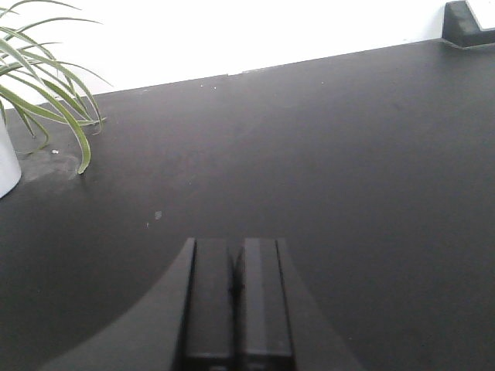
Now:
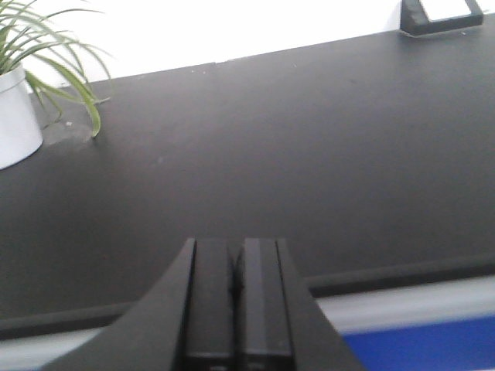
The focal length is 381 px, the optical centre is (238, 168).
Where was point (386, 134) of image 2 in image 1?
[462, 189]
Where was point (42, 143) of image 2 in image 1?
[21, 179]
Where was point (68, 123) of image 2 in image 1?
[54, 151]
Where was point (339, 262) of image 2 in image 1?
out of view
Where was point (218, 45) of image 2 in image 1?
[231, 56]
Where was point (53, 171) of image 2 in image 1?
[26, 223]
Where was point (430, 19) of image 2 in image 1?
[481, 28]
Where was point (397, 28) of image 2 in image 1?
[439, 37]
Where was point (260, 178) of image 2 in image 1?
[294, 255]
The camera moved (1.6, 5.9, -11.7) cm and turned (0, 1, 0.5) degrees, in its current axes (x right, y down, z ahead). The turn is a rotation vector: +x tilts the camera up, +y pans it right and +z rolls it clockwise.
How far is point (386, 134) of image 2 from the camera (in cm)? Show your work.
Match in image 1: (462, 189)
Lens distortion: small
Corrected for the turn = (462, 189) rotated by (0, -1, -0.5) degrees = (453, 187)
Disparity in x = 453 − 386 = 67 px
Pixels from centre = 453 − 238 = 215 px
Depth = (focal length × move right − pixels from centre × move ahead) / disparity = (381 × 1.6 − 215 × (-11.7)) / 67 = (609.6 − (-2515.5)) / 67 = 3125.1 / 67 = 46.6 cm
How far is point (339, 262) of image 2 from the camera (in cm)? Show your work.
Match in image 1: out of view, so can't triangulate
Depth ≈ 30.0 cm
